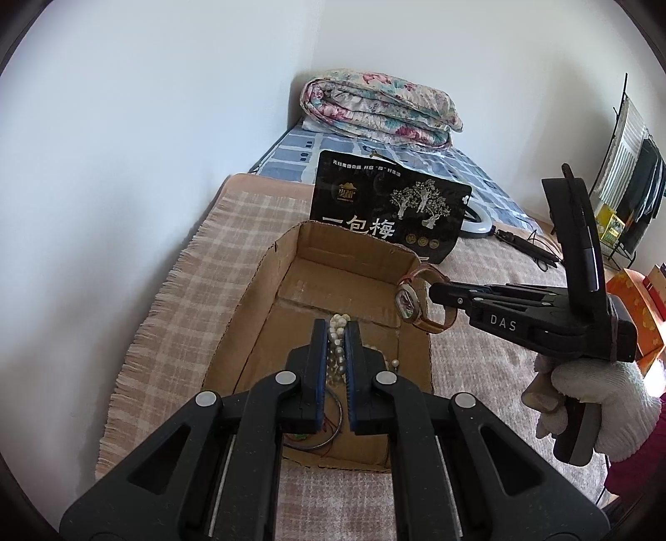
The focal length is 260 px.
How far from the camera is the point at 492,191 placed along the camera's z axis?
905 millimetres

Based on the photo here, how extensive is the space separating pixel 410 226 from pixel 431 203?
0.161ft

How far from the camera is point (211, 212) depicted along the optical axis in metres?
0.403

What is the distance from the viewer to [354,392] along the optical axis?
7.5 cm

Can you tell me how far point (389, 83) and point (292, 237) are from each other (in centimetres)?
93.5

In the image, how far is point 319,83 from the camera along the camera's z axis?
0.847 metres

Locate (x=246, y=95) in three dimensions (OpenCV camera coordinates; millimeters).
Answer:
(-195, -373, 462)

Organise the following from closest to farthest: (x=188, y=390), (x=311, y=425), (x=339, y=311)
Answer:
(x=311, y=425), (x=188, y=390), (x=339, y=311)

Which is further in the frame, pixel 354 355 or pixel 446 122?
pixel 446 122

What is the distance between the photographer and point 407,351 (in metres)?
0.251

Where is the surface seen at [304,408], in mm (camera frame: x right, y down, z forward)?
(-9, 44, 68)

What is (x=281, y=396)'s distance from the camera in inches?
2.73

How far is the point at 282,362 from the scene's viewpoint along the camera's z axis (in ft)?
0.782

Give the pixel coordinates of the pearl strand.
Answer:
(337, 333)

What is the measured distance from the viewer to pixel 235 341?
0.664ft

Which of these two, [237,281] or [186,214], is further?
[186,214]

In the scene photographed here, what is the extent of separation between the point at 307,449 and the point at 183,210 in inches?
14.04

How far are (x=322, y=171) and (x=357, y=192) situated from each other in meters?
0.057
